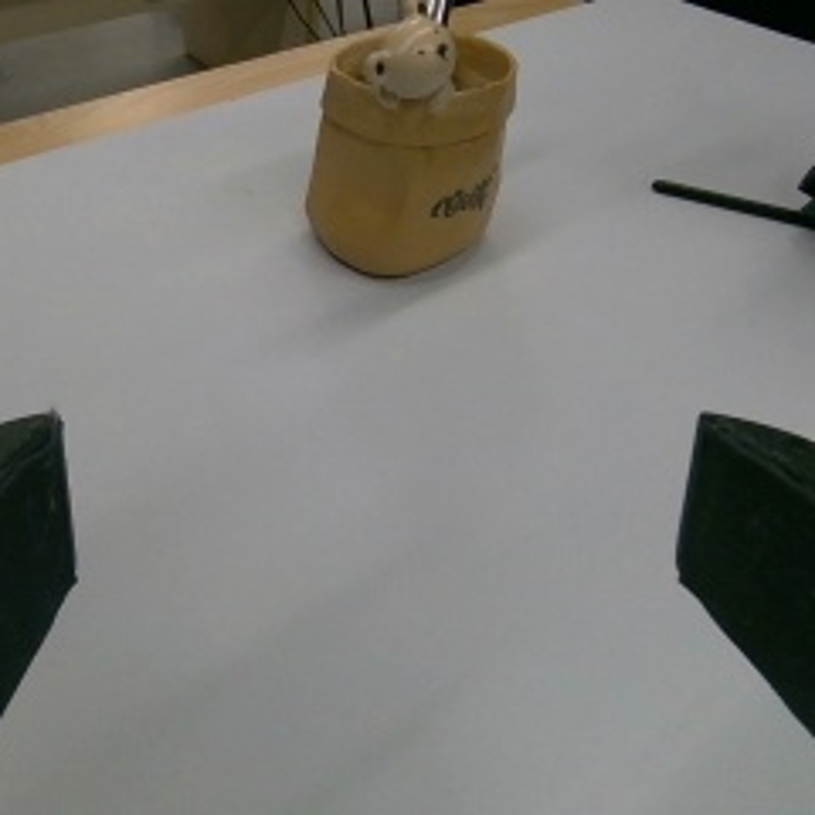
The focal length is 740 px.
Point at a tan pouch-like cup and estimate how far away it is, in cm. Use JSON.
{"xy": [405, 161], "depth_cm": 28.2}
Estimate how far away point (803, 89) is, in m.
0.47
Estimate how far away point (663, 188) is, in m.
0.37
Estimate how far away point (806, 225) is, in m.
0.35
